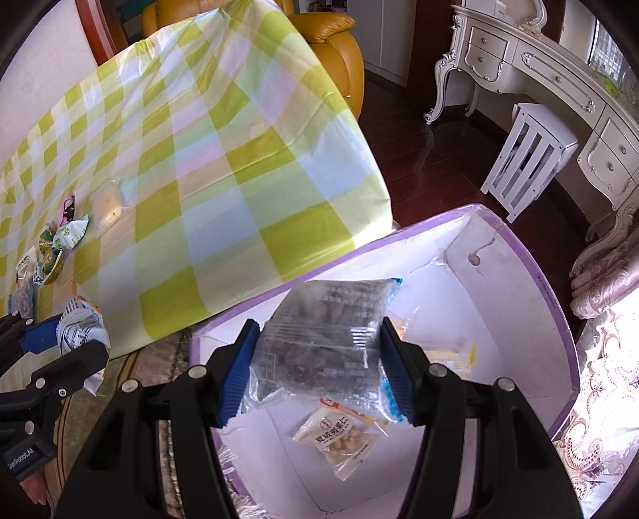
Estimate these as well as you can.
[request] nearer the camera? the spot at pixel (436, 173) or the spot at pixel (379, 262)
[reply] Closer: the spot at pixel (379, 262)
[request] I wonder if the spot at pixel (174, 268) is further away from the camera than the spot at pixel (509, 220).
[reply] No
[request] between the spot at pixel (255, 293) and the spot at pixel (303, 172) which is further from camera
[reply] The spot at pixel (303, 172) is further away.
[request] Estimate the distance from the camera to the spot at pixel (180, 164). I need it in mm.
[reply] That's 225 mm.
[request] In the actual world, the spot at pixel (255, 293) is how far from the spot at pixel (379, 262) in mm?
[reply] The distance is about 121 mm.
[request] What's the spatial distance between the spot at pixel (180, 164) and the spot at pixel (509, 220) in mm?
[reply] Estimated: 1199 mm.
